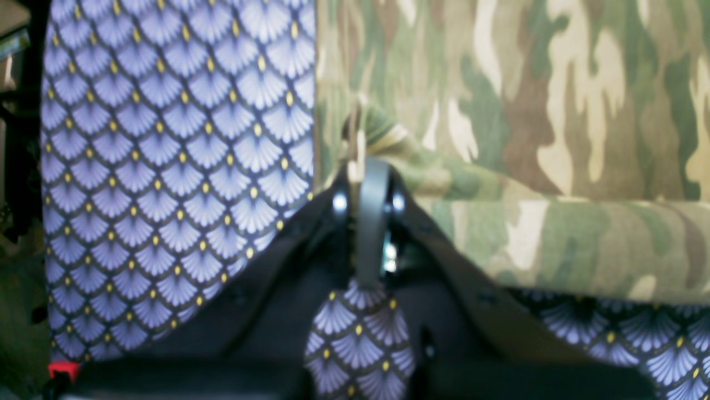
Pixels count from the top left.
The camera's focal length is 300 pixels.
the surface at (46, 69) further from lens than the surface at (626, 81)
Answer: yes
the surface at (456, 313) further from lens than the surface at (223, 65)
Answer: no
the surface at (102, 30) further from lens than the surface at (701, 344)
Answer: yes
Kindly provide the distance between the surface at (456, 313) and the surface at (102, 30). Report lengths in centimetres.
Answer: approx. 29.9 centimetres
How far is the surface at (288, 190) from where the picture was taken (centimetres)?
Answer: approx. 19.2 centimetres
